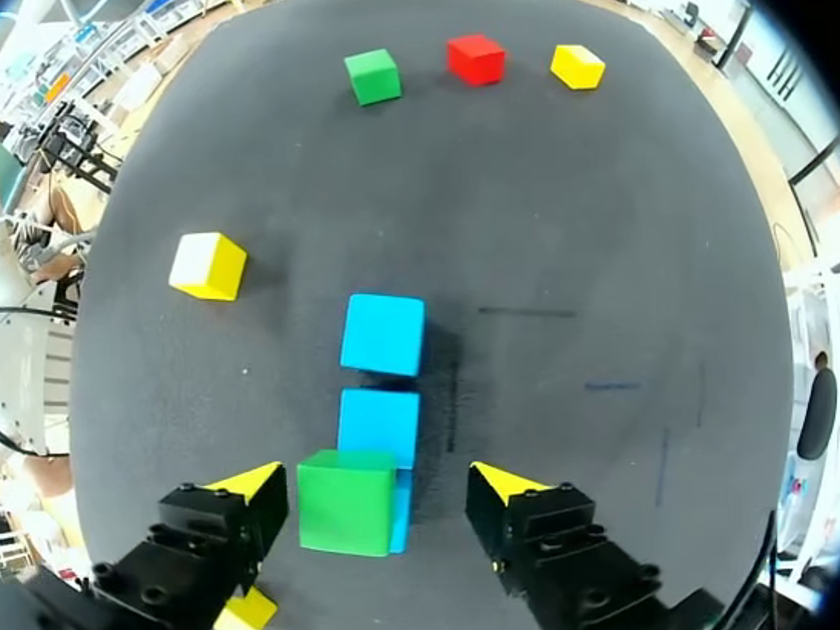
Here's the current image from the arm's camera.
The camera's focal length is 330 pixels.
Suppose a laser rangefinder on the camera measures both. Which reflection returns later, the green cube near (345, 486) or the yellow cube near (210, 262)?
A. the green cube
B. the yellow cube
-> B. the yellow cube
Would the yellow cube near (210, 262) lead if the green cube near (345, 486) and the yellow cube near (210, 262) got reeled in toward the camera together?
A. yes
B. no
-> B. no
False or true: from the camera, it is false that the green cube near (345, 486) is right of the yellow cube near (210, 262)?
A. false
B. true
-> A. false
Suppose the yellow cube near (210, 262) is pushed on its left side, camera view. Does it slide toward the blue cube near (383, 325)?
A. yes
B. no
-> A. yes
